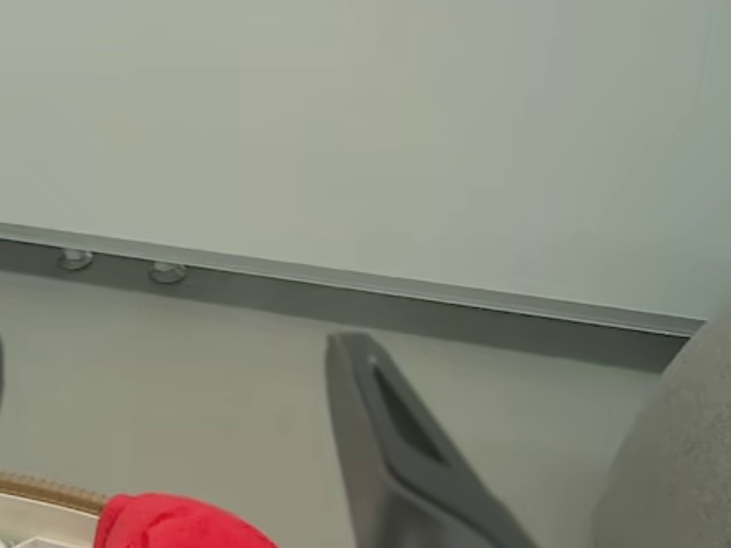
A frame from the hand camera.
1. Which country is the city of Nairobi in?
Nairobi is in Kenya.
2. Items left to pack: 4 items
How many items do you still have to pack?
There are 4 items left to pack.
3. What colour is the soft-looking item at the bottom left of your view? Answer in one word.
Red
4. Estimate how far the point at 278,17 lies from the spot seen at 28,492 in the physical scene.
About 38.8 centimetres apart.
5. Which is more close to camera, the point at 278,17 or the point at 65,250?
The closer one is the point at 278,17.
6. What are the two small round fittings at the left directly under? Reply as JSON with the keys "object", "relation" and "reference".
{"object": "two small round fittings", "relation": "under", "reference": "long metal strip along the lower edge of the pale panel"}
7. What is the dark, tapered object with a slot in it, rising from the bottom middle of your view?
It looks like one of your gripper's fingers.
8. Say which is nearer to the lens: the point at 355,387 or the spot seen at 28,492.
That would be the point at 355,387.
